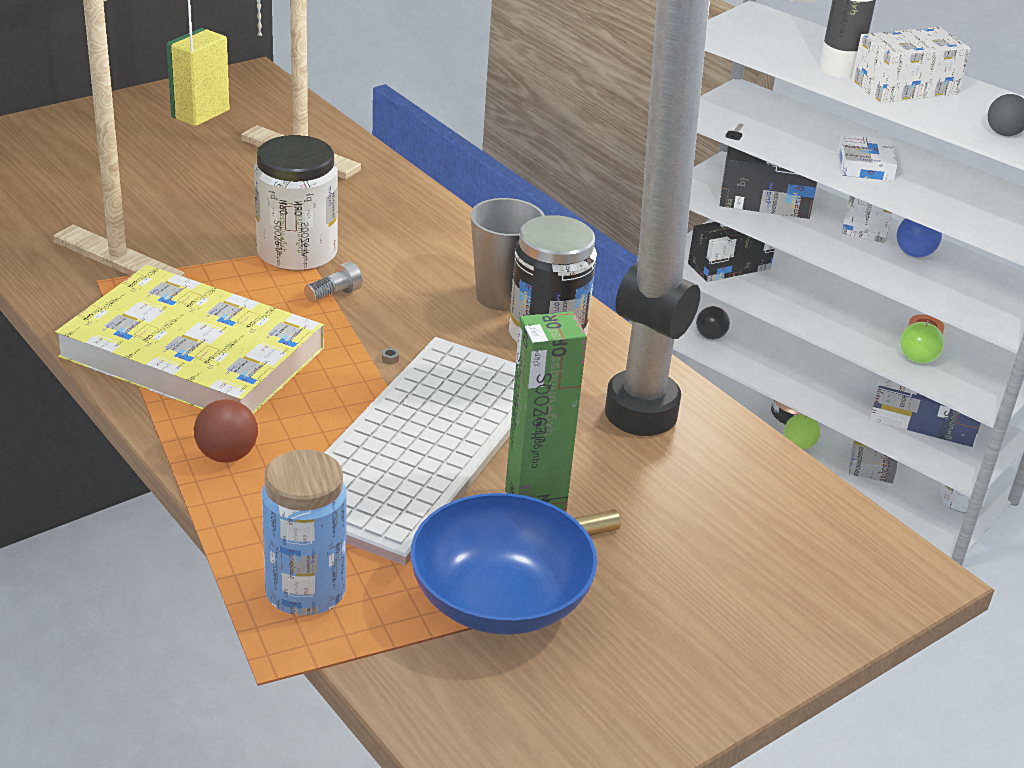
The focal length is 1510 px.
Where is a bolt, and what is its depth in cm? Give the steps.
Position in the image: (335, 282)
Edges: (305, 295), (360, 272)
Size in the image = sqrt((360 - 305)^2 + (295 - 272)^2) = 60 px
Real size: about 6.4 cm
Depth = focal length * real size / size in the image = 1510 * 6.4 / 60 = 161.1 cm
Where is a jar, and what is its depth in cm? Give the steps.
Position in the image: (552, 270)
Edges: (513, 277), (592, 283)
Size in the image = sqrt((592 - 513)^2 + (283 - 277)^2) = 79 px
Real size: about 7.8 cm
Depth = focal length * real size / size in the image = 1510 * 7.8 / 79 = 149.1 cm
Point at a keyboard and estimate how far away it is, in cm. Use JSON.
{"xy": [422, 444], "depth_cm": 137.7}
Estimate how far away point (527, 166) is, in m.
3.11
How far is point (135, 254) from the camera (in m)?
1.61
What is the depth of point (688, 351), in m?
2.53
